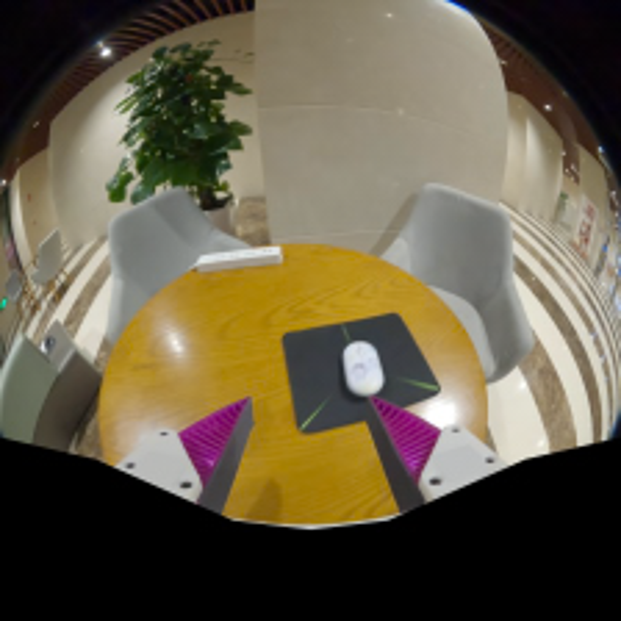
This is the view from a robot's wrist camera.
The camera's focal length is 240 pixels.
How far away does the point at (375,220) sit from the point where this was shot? 44.3 in.
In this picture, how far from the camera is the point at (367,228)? 45.3 in.
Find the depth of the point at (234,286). 22.6 in.
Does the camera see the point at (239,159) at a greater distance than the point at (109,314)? Yes.
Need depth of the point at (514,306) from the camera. 28.0 in.
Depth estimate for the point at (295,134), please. 30.6 in.
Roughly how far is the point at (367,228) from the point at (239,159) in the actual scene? 108.3 in.
